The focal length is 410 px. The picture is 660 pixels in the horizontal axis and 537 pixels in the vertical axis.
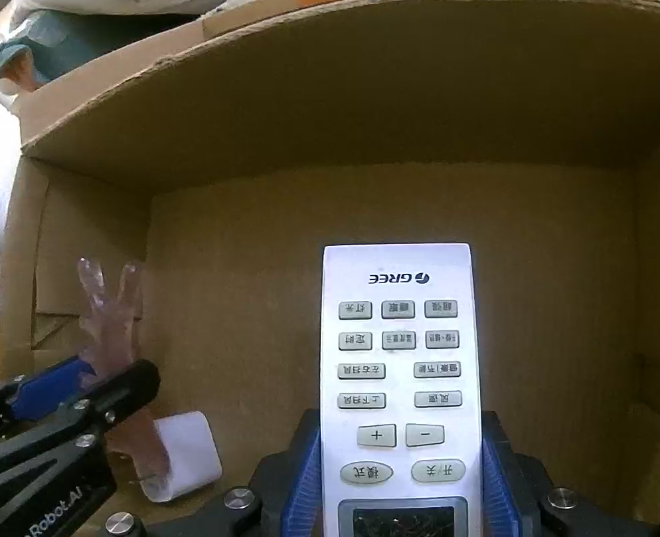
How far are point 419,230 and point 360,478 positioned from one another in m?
0.110

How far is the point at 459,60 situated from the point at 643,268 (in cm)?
10.5

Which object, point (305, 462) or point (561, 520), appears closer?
point (561, 520)

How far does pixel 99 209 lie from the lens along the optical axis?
21.3 centimetres

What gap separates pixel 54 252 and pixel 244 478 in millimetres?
159

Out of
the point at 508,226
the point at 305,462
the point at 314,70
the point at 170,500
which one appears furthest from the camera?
the point at 170,500

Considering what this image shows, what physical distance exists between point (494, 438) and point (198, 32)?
33.4cm

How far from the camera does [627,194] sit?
0.135 meters

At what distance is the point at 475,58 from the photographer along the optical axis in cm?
9.4

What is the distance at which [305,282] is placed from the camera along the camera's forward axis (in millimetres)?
194

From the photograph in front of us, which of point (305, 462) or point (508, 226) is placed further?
point (508, 226)

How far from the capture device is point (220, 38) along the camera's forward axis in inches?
3.95

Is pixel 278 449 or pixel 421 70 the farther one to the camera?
pixel 278 449

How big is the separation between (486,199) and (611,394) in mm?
97

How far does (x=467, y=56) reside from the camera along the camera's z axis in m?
0.095

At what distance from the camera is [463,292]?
0.109 m

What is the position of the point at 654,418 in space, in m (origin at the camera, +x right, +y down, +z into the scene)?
(0.106, 0.048, 0.097)

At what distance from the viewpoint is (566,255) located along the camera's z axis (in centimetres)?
14.5

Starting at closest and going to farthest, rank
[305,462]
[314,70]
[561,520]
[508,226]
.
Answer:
[561,520]
[305,462]
[314,70]
[508,226]

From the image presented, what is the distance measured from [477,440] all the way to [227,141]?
0.493ft

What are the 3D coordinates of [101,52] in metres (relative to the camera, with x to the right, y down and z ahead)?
(-0.313, -0.290, 0.426)

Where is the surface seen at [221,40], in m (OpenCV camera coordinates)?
(-0.033, -0.064, 0.100)

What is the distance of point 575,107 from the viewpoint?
0.104 meters
